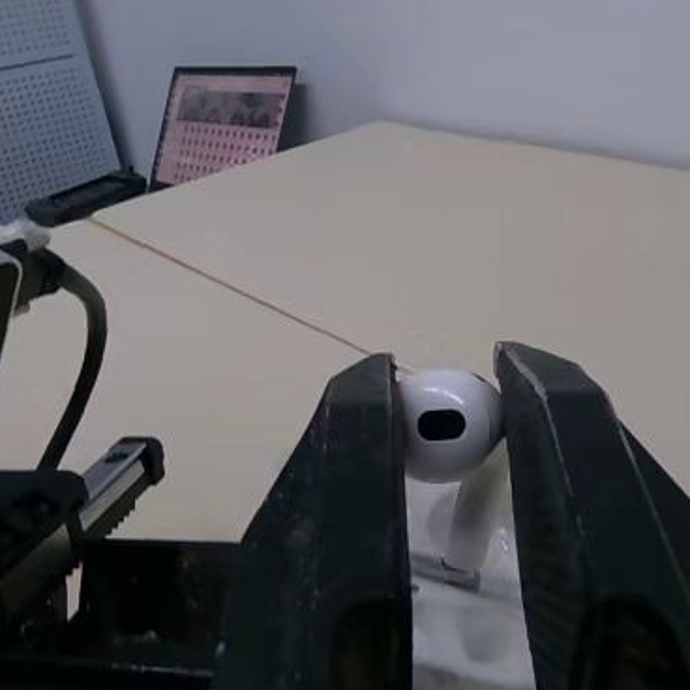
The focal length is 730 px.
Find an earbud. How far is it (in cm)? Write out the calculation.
Location: (452, 409)
Edge pixels: (448, 370), (457, 479)
Apparent size = sqrt((457 - 448)^2 + (479 - 370)^2) = 109 px
Real size: about 1.4 cm
Depth = focal length * real size / apparent size = 730 * 1.4 / 109 = 9.4 cm
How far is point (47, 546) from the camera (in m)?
0.135
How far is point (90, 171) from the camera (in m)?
1.315
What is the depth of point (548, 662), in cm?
6.9
